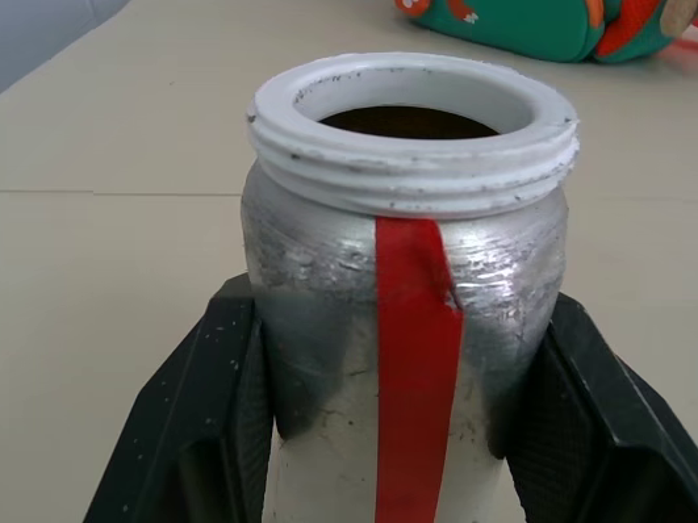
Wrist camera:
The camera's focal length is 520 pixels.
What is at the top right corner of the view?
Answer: A green item with orange and red patches
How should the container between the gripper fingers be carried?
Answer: Keep it upright, since its top is open
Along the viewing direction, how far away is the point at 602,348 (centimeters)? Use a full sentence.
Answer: Measured from the camera, the point at 602,348 is 6.8 centimeters away.
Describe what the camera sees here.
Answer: Two black gripper fingers are on either side of an open silvery container with a white threaded rim and a red stripe down its front. Behind it is a plain beige surface, with a colourful green item at the top right and something pale grey at the top left.
